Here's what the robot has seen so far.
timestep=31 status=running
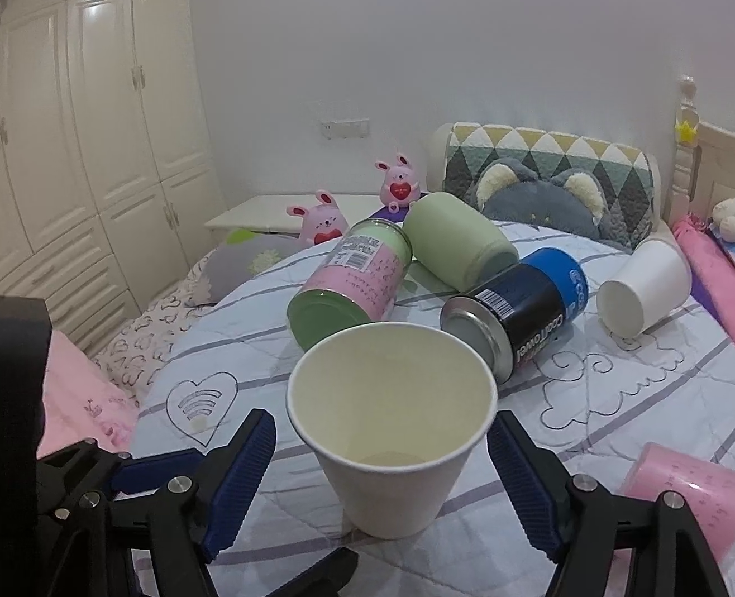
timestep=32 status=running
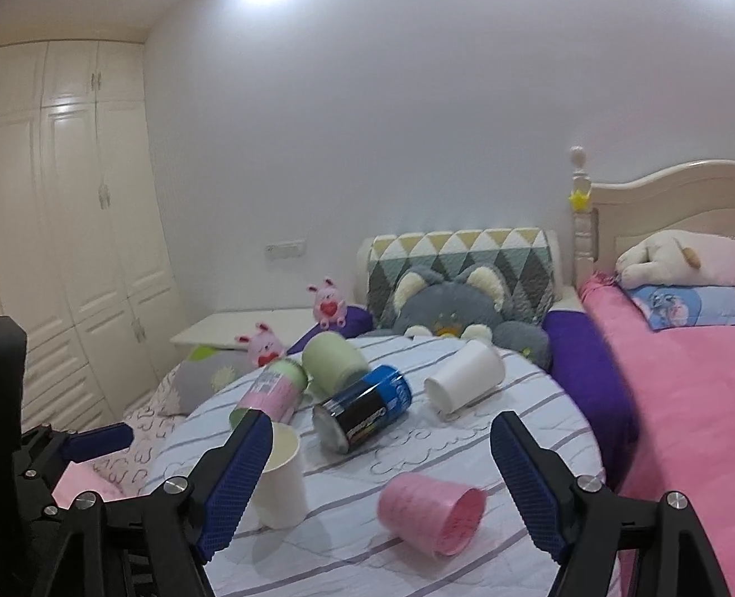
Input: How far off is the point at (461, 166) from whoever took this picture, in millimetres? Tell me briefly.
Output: Approximately 1208 millimetres.
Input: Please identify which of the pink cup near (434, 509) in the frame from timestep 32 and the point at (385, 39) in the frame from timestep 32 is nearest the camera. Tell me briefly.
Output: The pink cup near (434, 509) in the frame from timestep 32 is closer.
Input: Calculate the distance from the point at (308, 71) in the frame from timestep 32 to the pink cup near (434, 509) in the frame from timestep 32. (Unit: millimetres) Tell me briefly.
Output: Just about 1612 millimetres.
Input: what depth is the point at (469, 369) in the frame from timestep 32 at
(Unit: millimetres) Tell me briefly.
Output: About 400 millimetres.
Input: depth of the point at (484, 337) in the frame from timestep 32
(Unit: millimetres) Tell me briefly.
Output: Approximately 969 millimetres.
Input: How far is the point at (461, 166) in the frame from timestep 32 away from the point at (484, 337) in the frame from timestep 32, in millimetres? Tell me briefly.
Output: 661 millimetres
